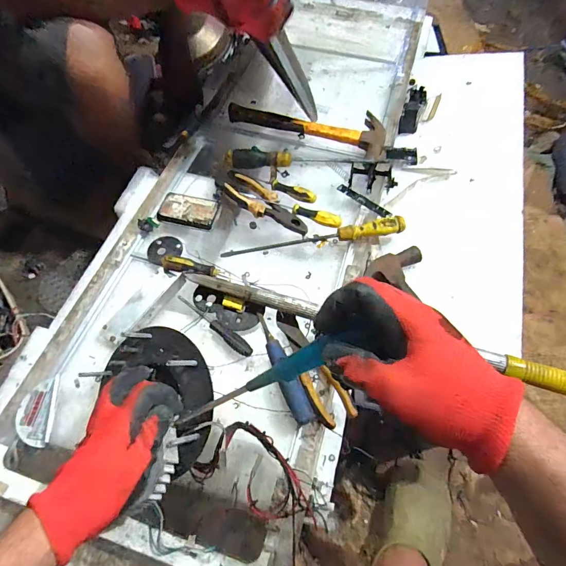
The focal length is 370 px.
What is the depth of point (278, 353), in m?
0.476
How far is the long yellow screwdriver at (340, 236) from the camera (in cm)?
59.0
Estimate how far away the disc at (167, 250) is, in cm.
60.5
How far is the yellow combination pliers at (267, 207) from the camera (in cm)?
63.4
